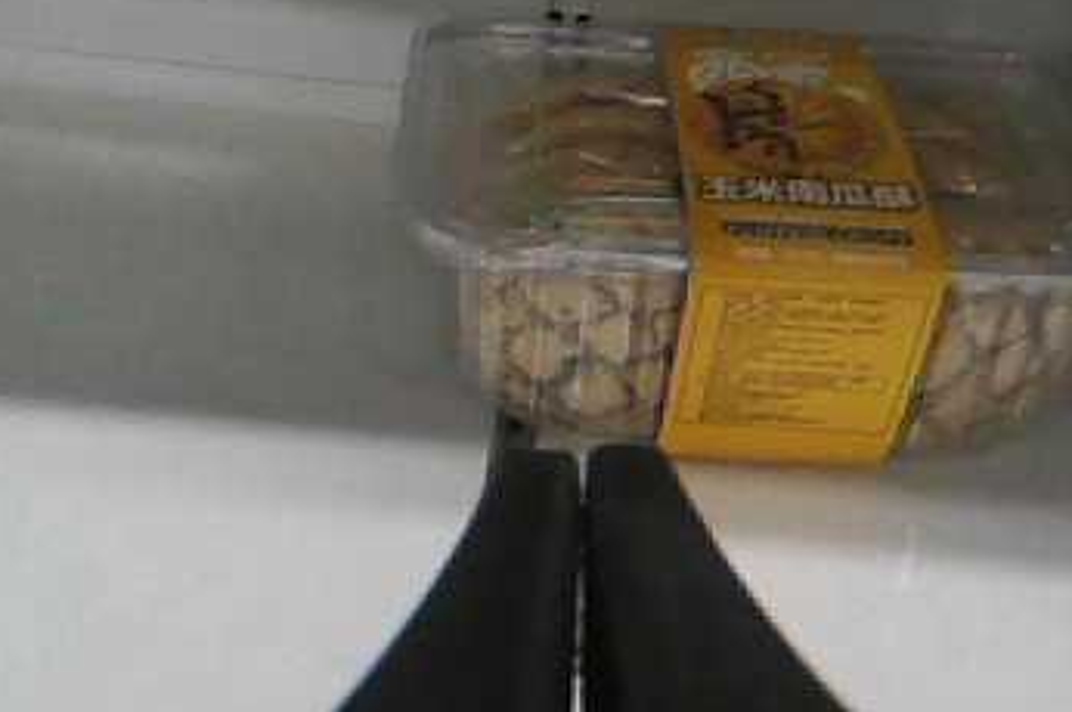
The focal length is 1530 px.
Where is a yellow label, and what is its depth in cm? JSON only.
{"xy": [816, 249], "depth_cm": 43.0}
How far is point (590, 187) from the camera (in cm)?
45.9
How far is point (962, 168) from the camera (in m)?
0.482
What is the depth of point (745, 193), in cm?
44.9
